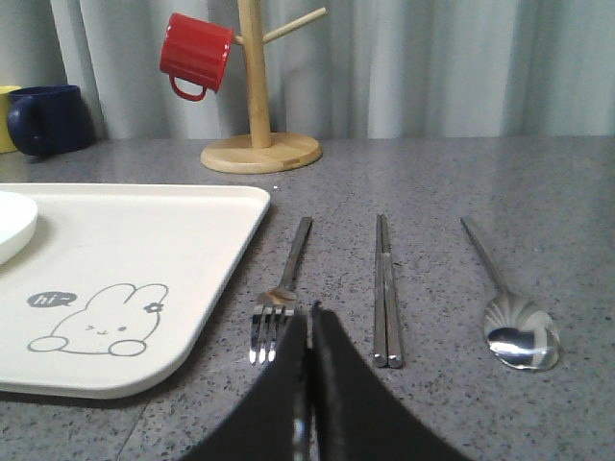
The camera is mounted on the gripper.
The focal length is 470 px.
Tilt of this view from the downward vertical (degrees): 65
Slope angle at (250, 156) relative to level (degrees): 1
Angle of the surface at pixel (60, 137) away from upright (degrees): 4
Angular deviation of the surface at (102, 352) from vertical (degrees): 89
